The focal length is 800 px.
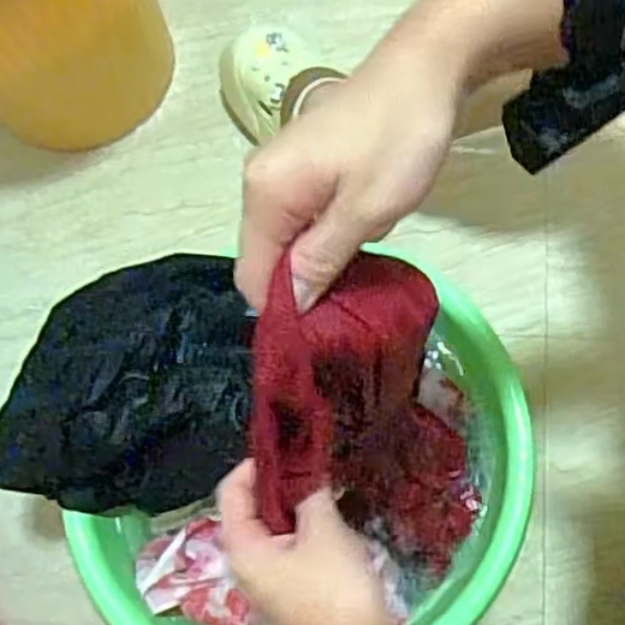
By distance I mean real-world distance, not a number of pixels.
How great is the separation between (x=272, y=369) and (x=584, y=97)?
17.0cm

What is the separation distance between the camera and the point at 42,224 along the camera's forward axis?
868 mm

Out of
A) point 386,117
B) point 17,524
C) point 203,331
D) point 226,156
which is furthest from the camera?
point 226,156

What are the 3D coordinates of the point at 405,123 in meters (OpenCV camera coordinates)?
(0.034, -0.068, 0.287)

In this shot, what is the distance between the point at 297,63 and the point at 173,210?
0.653ft

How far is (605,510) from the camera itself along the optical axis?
70.7cm

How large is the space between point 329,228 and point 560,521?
51.8 centimetres

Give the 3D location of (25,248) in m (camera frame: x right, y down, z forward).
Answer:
(-0.289, -0.065, 0.860)

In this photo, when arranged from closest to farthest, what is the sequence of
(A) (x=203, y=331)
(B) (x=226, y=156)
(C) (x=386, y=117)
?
(C) (x=386, y=117) < (A) (x=203, y=331) < (B) (x=226, y=156)

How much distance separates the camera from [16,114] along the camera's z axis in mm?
834

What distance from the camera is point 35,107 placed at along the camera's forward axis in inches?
32.73

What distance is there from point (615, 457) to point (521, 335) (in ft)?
0.476

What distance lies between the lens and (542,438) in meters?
0.735

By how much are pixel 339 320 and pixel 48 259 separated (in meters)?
0.594

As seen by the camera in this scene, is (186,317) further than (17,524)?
No

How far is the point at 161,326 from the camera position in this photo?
2.070 ft

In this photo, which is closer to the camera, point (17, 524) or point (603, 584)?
point (603, 584)

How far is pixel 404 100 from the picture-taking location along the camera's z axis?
287mm

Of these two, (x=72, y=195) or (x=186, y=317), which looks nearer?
(x=186, y=317)

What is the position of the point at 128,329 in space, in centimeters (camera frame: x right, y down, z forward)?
(-13.8, 1.4, 63.1)

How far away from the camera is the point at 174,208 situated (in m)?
0.859

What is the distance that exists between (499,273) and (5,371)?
492mm

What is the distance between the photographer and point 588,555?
69.6cm
